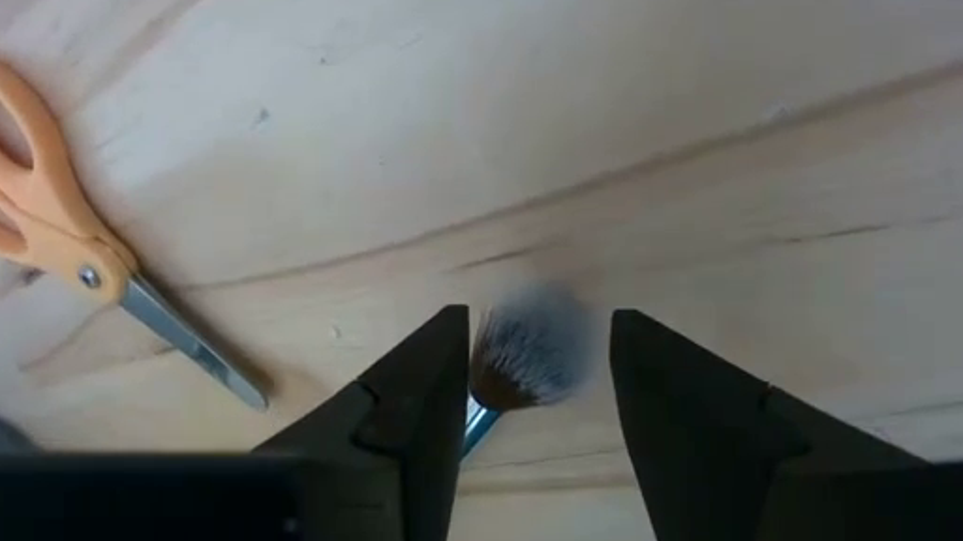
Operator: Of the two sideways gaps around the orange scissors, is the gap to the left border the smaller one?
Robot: yes
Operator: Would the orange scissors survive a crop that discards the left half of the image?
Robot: no
